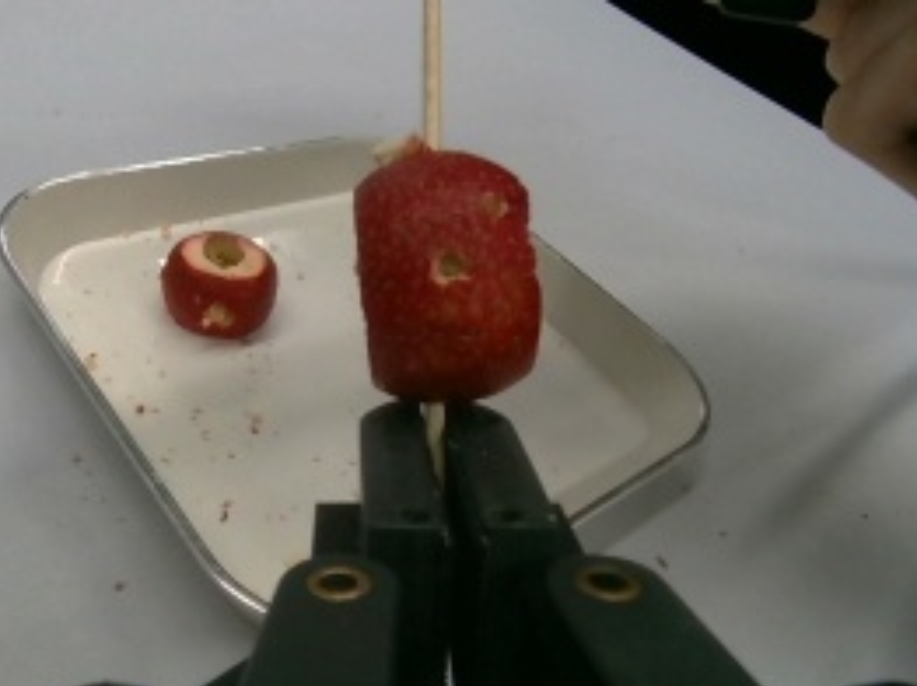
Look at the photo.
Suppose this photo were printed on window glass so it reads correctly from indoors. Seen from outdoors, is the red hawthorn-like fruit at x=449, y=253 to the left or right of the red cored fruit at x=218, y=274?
left
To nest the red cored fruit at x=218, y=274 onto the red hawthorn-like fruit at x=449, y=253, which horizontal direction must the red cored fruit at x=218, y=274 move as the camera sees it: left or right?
right
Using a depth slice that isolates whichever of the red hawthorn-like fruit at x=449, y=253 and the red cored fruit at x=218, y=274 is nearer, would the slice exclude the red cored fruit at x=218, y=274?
yes
